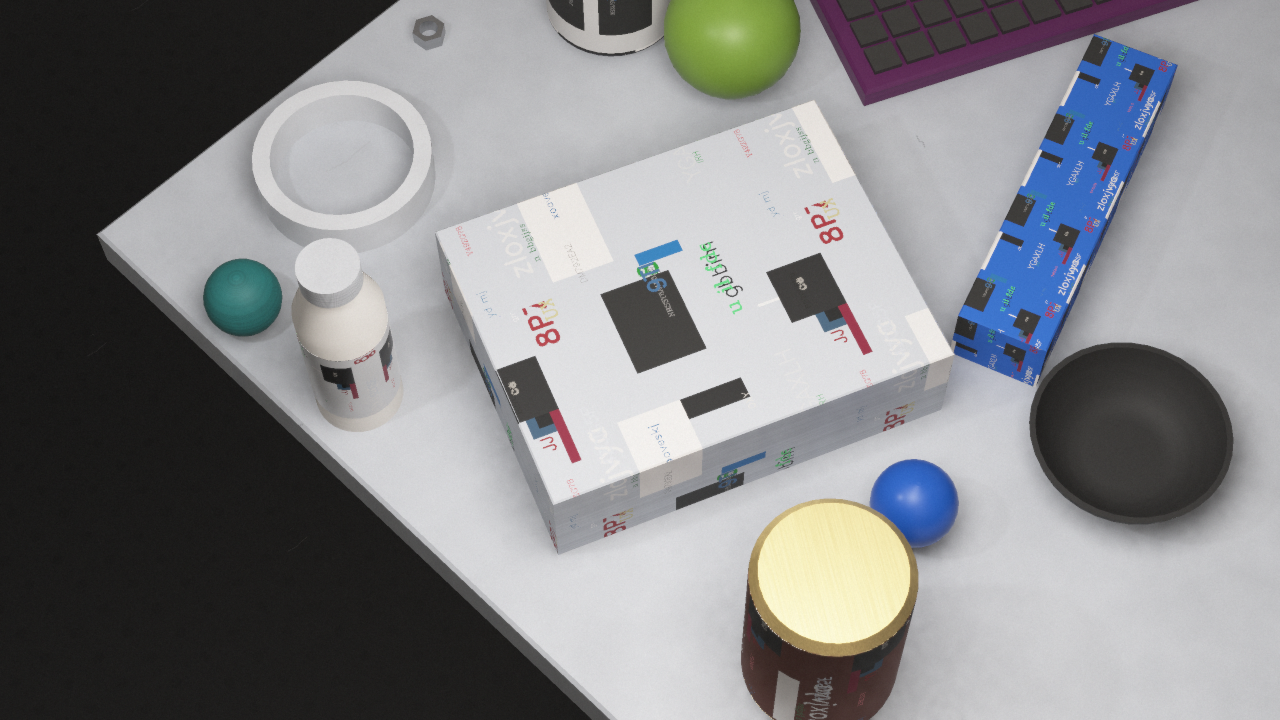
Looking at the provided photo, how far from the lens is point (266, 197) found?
1.16 meters

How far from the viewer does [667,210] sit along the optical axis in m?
1.12

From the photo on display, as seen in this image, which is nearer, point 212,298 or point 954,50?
point 212,298

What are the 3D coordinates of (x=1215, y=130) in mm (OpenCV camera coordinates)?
(311, -124, 1208)

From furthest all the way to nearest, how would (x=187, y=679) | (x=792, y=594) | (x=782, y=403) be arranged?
1. (x=187, y=679)
2. (x=782, y=403)
3. (x=792, y=594)

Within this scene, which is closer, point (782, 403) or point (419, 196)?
point (782, 403)

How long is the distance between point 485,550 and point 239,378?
0.17 metres

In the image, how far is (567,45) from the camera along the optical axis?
4.064 ft

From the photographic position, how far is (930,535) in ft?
3.50

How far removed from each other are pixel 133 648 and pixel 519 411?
974 millimetres

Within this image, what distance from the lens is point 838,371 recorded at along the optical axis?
107.2 centimetres

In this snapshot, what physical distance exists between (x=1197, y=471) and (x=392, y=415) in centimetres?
40.0

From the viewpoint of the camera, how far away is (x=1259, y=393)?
1131 millimetres

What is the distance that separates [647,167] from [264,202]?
0.674 ft

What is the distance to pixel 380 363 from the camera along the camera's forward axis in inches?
42.48

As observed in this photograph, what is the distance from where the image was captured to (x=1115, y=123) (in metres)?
1.16

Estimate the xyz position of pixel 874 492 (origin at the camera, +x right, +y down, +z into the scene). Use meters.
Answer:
(0.113, 0.064, 1.074)

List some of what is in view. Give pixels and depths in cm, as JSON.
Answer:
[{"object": "box", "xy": [691, 323], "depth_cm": 108.5}, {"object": "ball", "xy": [242, 297], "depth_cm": 112.0}]
